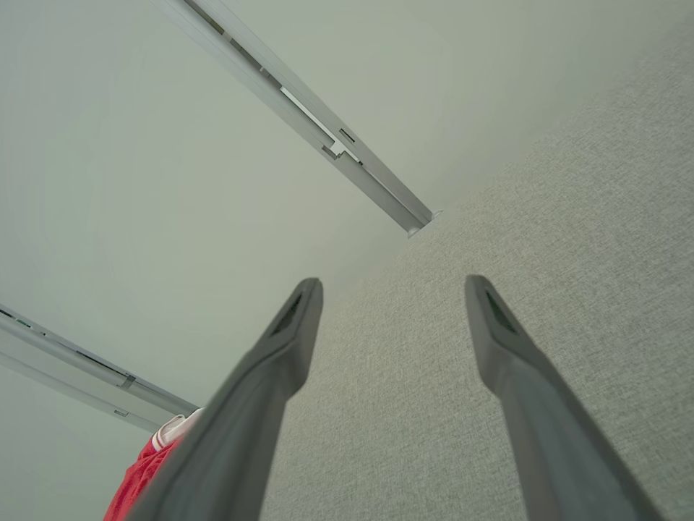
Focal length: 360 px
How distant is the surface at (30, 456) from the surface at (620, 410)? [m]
Around 1.376 m
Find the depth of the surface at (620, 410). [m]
Around 0.158 m
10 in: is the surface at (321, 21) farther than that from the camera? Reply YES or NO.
YES
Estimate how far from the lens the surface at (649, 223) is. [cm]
Around 20.1 cm
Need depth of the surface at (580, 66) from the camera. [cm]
Around 58.6 cm
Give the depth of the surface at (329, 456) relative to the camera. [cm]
Around 30.9 cm
